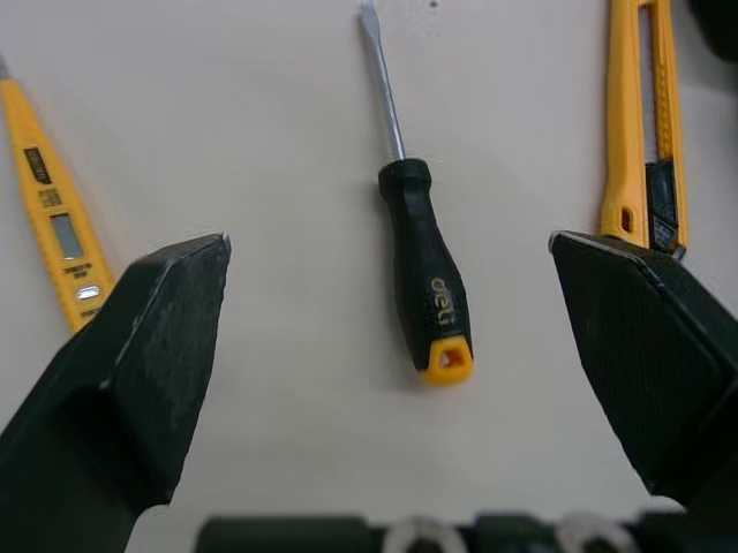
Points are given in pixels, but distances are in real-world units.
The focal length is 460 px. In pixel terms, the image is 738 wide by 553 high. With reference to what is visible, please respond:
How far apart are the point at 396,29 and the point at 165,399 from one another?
190 mm

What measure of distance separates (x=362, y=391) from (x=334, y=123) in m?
0.109

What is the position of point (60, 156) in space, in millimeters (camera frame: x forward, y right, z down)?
(171, -118, -46)

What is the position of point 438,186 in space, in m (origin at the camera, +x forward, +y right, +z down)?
(0.186, 0.029, -0.037)

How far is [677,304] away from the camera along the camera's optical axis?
62mm

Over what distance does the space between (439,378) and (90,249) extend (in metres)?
0.131

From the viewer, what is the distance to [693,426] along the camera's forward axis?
59 millimetres

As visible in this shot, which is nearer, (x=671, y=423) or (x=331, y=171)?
(x=671, y=423)

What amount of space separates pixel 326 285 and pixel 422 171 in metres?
0.059

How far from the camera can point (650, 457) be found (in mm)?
67

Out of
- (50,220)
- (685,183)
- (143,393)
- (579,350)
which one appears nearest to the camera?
(143,393)

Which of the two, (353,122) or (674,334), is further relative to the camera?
(353,122)

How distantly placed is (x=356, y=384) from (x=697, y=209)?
0.165 m

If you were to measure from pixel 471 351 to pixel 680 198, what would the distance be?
119 mm

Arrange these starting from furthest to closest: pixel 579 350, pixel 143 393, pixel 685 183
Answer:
pixel 685 183, pixel 579 350, pixel 143 393

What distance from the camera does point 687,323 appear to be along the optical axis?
60mm

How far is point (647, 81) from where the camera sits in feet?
0.682

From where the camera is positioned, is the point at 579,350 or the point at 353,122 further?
the point at 353,122

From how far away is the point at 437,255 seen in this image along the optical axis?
17.0 cm

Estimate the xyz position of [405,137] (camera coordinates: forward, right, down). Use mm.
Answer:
(190, 15, -58)

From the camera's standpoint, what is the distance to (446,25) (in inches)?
8.02

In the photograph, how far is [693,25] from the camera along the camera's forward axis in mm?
213

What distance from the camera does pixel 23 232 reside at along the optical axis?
6.46 inches
